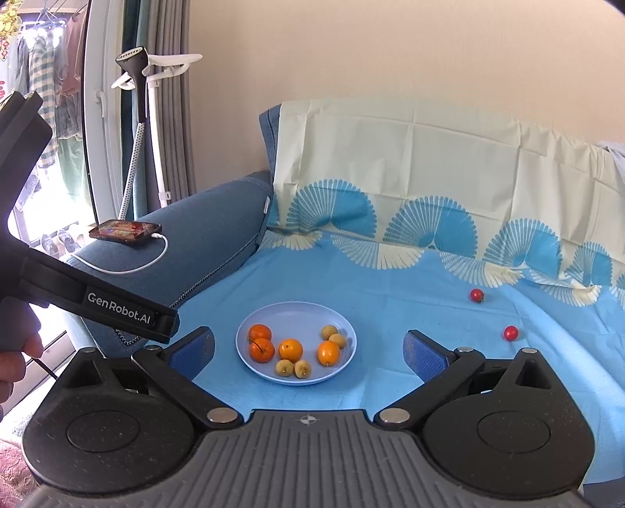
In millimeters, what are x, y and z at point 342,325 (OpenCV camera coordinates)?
(57, 111, 502)

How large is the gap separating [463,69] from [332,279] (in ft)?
2.434

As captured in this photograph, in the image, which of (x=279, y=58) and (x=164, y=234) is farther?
(x=279, y=58)

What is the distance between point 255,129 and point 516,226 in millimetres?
938

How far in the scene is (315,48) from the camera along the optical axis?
0.785 meters

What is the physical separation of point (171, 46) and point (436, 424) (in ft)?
4.221

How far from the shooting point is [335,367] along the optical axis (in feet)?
1.401

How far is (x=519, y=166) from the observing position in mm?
626

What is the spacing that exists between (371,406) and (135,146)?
94.0 cm

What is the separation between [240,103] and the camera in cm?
97.1

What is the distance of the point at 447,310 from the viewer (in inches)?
22.15

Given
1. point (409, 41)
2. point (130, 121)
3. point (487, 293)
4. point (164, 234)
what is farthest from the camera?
point (130, 121)

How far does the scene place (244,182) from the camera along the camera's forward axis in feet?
2.837

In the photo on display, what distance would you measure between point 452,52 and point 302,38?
495mm

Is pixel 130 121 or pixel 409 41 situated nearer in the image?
pixel 409 41

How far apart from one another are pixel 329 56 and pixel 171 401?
1014mm

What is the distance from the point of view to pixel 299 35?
779 mm

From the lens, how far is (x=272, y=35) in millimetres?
806

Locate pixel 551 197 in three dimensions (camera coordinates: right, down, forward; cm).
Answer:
(68.1, -18.2, 60.1)

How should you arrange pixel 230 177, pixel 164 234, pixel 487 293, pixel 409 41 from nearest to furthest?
pixel 164 234 < pixel 487 293 < pixel 409 41 < pixel 230 177

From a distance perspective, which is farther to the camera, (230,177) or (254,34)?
(230,177)

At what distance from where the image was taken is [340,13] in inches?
27.56

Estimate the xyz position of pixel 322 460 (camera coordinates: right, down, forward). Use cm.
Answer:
(0.2, 3.6, 4.4)
